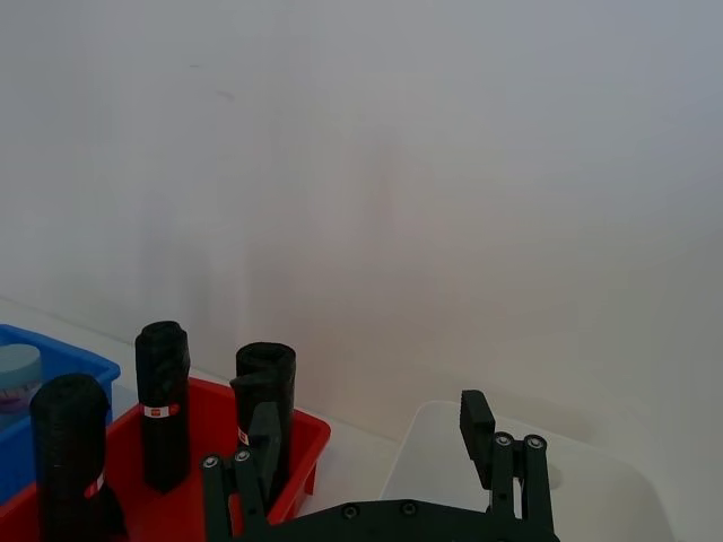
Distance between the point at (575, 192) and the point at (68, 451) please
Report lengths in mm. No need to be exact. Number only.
418
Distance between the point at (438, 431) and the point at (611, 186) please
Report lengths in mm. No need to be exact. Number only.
259
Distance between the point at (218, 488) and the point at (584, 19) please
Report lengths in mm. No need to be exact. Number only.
394
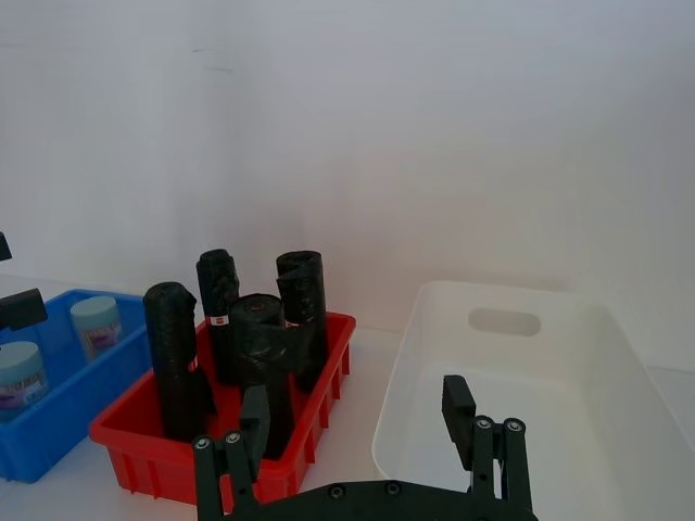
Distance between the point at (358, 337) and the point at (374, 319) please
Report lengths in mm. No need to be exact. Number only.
34
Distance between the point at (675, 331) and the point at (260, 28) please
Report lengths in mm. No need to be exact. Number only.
616
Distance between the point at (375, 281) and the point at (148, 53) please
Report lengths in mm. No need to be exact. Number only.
430
